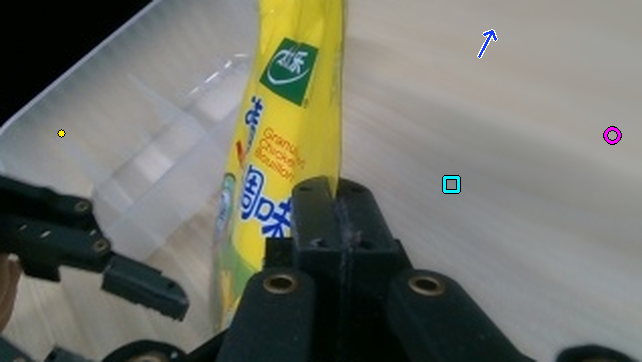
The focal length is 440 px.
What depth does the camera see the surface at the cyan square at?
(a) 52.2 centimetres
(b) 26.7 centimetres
b

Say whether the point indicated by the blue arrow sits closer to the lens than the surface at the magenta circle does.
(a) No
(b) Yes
a

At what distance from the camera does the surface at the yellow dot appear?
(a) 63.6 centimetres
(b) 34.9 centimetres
b

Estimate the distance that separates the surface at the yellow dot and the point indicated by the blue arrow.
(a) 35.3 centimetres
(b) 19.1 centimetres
a

